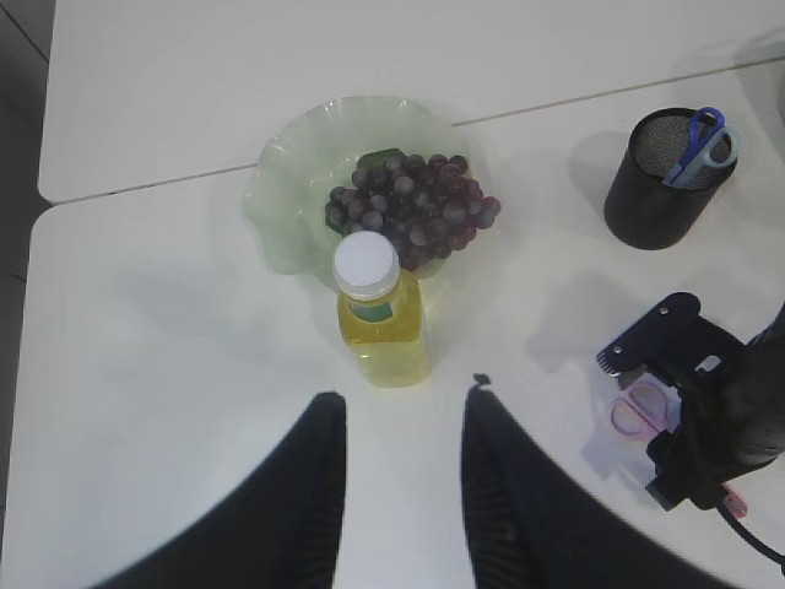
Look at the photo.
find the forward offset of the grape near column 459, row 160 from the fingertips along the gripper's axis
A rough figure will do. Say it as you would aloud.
Forty-four centimetres

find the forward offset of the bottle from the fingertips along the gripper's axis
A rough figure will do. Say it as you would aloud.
Twenty-six centimetres

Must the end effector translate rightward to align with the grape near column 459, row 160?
Yes

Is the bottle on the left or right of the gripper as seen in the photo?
Left

